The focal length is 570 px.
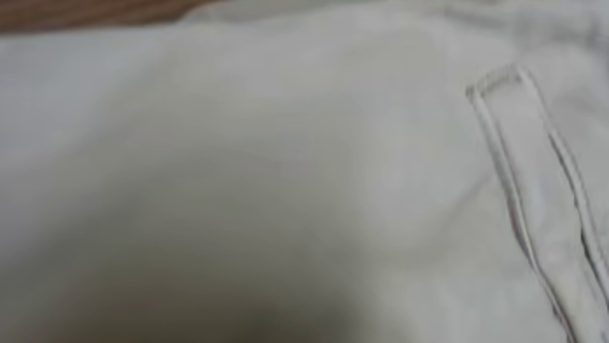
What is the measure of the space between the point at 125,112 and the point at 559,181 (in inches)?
5.57

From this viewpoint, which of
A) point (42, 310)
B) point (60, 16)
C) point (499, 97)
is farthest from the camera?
point (499, 97)

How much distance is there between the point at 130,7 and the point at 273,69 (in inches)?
1.80

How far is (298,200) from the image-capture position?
175mm

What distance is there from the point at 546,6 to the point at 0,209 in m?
0.19

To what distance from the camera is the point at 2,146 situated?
0.16 m

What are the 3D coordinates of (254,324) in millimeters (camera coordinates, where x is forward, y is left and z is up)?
(162, 13, -43)

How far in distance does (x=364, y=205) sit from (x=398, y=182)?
14 millimetres

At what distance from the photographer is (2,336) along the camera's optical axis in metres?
0.15

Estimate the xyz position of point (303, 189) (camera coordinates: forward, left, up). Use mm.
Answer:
(177, 0, -6)

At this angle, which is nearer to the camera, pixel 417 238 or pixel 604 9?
pixel 417 238

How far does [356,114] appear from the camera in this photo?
0.613 ft

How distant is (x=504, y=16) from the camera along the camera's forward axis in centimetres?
20.7

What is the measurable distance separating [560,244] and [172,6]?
14.8 centimetres

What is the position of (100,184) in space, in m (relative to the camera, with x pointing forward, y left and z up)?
(0.166, 0.055, -0.004)

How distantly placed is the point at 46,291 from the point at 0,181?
0.103 feet

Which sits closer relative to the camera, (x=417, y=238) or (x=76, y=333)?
(x=76, y=333)

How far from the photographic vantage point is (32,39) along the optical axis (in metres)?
0.17

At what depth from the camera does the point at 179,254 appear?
0.540 ft

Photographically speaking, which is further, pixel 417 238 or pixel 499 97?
pixel 499 97

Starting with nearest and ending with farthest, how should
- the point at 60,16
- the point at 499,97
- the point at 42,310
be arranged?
the point at 42,310 < the point at 60,16 < the point at 499,97

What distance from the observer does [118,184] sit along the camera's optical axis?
6.56 inches

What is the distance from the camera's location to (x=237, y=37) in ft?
0.61
